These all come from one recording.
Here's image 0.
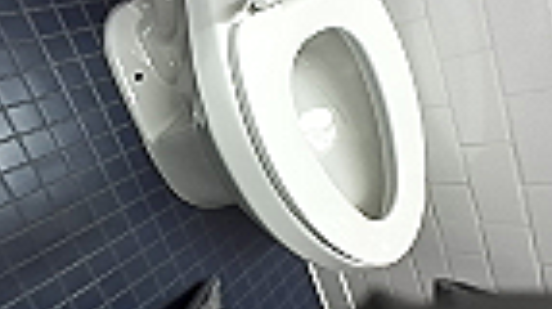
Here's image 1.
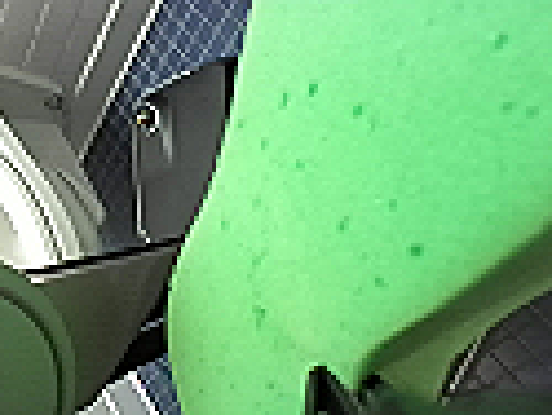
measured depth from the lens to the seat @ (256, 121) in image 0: 15.4 in
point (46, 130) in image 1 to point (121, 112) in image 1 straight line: 8.4 in
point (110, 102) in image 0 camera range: 28.4 in
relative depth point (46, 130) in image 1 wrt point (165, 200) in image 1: 13.7 in
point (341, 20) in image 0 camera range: 20.4 in
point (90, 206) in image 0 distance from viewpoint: 26.6 in
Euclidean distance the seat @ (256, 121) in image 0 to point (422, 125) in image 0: 15.5 in
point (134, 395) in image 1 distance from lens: 44.9 in
